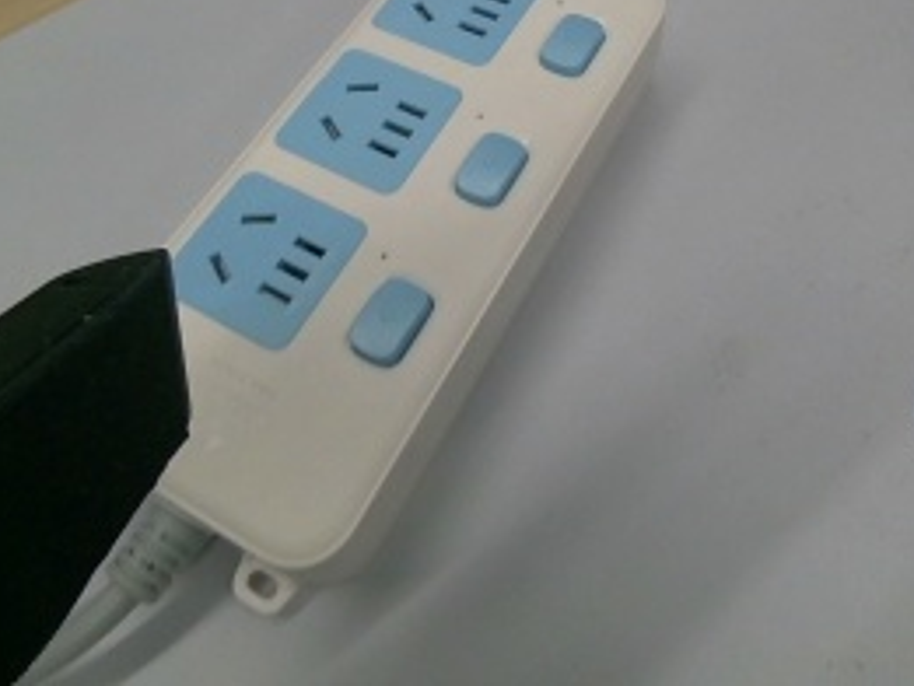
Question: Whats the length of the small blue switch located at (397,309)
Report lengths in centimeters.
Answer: I'd put the small blue switch located at (397,309) at 1.9 cm.

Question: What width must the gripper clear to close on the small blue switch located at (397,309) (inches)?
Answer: Around 0.5 in, I'd say.

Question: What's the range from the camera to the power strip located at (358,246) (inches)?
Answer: I'd estimate 6.5 in.

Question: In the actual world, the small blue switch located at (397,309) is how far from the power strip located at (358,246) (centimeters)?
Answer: About 1.9 cm apart.

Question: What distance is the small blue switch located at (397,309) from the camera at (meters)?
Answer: Close to 0.156 m.

